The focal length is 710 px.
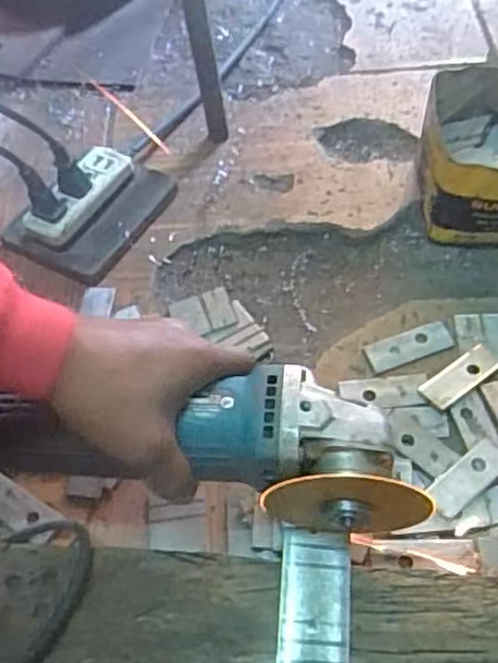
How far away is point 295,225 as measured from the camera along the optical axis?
24.71 inches

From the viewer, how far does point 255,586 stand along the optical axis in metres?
0.41

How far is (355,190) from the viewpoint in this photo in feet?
2.12

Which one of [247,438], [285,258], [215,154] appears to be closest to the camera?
[247,438]

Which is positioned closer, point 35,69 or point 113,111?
point 113,111

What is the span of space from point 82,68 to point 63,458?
0.52 meters

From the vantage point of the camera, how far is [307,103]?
722mm

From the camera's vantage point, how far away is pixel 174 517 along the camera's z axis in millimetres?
480

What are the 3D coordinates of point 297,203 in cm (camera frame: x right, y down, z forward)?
(4.4, -11.5, 64.1)

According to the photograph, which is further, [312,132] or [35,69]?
[35,69]

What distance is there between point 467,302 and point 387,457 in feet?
0.76

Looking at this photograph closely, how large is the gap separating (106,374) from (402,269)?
1.077ft

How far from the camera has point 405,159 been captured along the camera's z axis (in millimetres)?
667

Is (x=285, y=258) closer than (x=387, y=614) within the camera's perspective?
No

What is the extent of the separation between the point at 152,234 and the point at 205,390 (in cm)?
27.0

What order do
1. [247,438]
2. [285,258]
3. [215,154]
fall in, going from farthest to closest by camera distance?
1. [215,154]
2. [285,258]
3. [247,438]

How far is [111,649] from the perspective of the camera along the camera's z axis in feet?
1.33

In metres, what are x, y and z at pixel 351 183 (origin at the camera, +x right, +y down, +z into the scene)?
(0.093, -0.135, 0.651)

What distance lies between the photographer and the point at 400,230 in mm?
620

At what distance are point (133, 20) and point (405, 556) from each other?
2.281 feet

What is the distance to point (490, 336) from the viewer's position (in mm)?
546

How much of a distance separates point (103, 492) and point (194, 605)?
0.399ft

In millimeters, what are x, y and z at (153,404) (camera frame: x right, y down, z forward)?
(-49, 37, 365)
